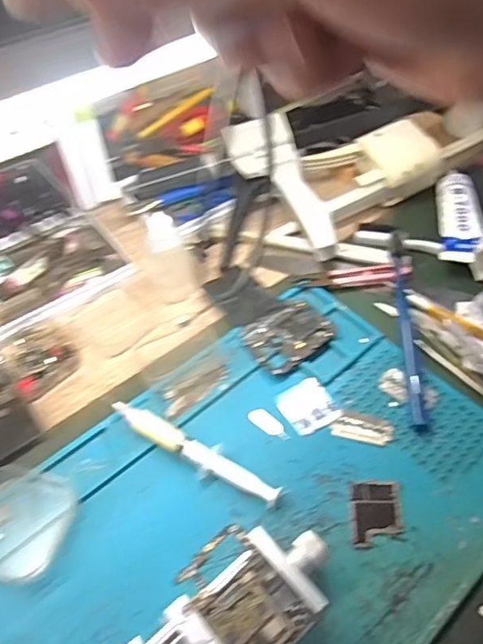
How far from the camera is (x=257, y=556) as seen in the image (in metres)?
0.306

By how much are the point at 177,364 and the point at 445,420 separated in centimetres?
20.5

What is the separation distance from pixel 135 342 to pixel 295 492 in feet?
0.593

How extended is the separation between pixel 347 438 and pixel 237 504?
8.9 centimetres

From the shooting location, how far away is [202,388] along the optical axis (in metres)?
0.416

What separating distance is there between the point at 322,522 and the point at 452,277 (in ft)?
0.837

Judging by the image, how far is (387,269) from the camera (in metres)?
0.474

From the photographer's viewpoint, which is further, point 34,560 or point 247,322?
point 247,322

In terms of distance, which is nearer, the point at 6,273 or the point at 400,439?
the point at 400,439

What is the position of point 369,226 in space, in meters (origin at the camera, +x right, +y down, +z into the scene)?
(0.123, -0.090, 0.513)

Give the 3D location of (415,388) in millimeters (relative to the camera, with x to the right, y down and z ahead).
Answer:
(129, 50, 393)

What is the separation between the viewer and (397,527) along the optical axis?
338mm

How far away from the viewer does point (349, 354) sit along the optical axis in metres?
0.426

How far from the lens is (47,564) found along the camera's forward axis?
336mm

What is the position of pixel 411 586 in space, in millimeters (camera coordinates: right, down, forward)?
(102, 159, 315)

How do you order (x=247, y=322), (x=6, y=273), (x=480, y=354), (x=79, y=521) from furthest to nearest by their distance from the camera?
(x=6, y=273), (x=247, y=322), (x=480, y=354), (x=79, y=521)

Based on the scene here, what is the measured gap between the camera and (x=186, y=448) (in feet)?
1.201

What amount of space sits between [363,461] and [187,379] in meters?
0.145

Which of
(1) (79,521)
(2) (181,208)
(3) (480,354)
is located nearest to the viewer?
(1) (79,521)

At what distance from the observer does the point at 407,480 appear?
35.7 centimetres

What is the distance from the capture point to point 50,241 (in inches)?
20.85

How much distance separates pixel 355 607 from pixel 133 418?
19.0cm

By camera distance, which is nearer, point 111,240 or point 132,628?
point 132,628
